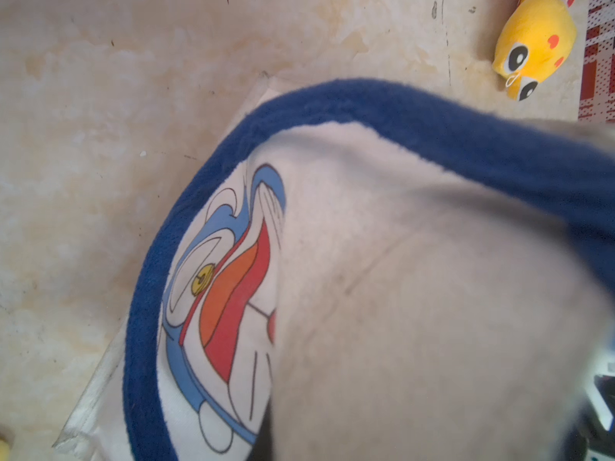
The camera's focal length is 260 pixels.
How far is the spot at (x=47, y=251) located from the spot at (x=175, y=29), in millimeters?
The segment joining the spot at (x=47, y=251) and the spot at (x=175, y=29) has a length of 258 millimeters.
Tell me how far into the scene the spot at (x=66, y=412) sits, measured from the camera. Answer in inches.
From where the picture was taken, the spot at (x=66, y=412) is about 10.9 inches away.
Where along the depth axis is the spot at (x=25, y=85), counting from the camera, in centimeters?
The camera is separated from the spot at (x=25, y=85) by 22.9 centimeters.
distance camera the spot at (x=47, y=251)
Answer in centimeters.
Relative to the camera, the spot at (x=47, y=251) sits at a depth of 25.1 centimeters.
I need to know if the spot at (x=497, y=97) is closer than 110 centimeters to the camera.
Yep
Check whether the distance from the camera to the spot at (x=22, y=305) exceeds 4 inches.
Yep
